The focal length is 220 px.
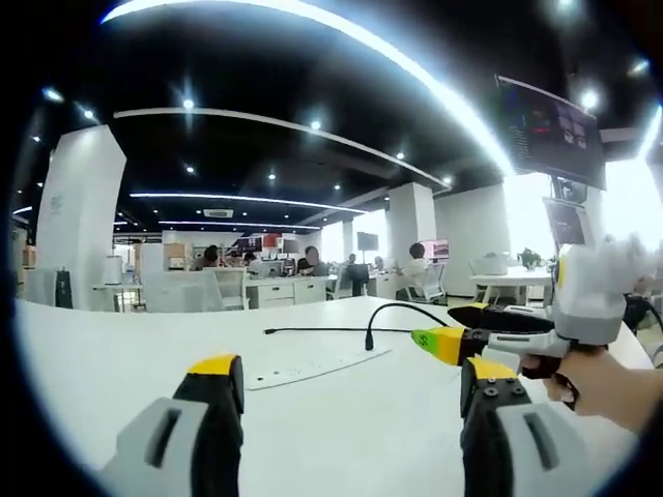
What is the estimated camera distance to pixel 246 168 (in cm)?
362.9

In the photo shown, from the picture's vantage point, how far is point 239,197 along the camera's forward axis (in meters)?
4.50

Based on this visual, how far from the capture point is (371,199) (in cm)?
596.0

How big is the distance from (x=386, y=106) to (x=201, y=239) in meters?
5.94

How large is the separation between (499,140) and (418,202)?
7.084 feet

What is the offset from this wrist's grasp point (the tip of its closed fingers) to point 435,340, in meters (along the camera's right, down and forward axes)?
(0.074, 0.019, 0.034)

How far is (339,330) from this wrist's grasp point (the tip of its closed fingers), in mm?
476

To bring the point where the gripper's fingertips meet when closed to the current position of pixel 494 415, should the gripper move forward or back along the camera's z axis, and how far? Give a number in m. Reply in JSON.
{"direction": "back", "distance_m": 0.074}

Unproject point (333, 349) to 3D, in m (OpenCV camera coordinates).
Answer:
(-0.031, 0.204, 0.441)

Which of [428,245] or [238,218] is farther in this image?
[238,218]

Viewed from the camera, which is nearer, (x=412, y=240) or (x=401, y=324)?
(x=401, y=324)

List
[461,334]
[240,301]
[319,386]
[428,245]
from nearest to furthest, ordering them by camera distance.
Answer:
[461,334] < [319,386] < [240,301] < [428,245]

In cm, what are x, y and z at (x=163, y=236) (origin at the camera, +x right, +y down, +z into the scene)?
(-523.7, -51.5, 455.7)

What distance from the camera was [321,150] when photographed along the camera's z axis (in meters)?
3.35

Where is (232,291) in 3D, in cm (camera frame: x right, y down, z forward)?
(-110.7, 35.4, 188.2)

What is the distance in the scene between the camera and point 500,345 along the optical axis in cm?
11.9

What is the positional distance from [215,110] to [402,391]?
9.243ft

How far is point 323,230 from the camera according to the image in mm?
6621

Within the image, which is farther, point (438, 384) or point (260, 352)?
point (260, 352)

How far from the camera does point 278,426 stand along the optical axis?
18.5 centimetres

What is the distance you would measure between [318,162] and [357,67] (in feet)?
7.17

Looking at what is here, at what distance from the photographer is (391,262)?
4.20m

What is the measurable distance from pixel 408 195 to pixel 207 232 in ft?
18.28

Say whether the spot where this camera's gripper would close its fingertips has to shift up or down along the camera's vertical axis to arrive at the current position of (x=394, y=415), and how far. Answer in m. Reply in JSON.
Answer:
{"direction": "down", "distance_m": 0.144}

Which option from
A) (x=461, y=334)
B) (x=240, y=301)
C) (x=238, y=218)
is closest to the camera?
(x=461, y=334)

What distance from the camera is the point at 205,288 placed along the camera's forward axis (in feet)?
3.09

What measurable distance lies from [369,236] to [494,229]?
297.4cm
